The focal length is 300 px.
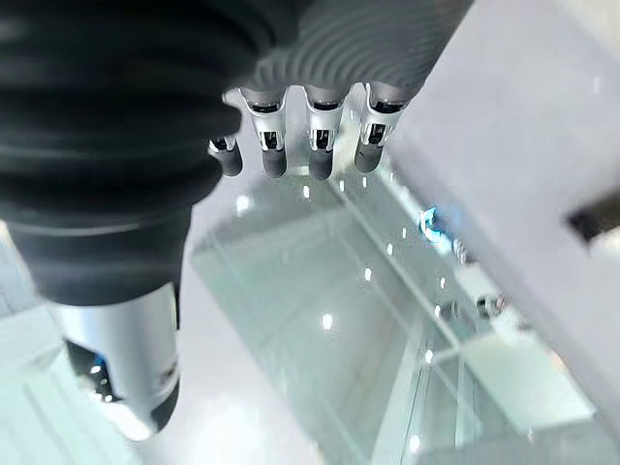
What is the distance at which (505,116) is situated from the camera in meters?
0.482

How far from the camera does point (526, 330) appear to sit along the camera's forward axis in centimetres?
54.0

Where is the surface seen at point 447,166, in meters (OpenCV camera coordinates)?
(0.268, -0.144, 0.543)

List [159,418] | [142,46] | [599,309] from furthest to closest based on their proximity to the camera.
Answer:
[599,309], [159,418], [142,46]

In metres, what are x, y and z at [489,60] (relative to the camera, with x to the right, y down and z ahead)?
(0.301, -0.290, 0.476)

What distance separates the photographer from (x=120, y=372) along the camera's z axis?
0.250ft

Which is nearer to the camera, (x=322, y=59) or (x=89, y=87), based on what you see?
(x=89, y=87)

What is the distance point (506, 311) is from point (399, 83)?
0.588 metres

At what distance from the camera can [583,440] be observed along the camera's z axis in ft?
1.737

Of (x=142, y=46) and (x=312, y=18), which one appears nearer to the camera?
(x=142, y=46)

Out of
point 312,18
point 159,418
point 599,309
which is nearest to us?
point 312,18

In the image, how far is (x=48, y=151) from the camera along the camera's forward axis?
0.049m

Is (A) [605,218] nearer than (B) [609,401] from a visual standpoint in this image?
Yes

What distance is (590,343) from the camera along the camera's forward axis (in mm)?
491

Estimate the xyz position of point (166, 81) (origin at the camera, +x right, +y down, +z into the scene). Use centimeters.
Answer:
(-2.2, -2.8, 5.2)

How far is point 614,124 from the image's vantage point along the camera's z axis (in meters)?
0.416

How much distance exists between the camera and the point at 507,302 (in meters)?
0.546

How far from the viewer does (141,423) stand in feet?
0.307

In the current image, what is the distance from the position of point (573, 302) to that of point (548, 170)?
0.708 feet

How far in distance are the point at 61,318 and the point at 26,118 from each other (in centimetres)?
4.2

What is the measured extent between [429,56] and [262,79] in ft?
0.166

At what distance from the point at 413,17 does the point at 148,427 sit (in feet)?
0.455

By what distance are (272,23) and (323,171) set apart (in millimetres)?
118
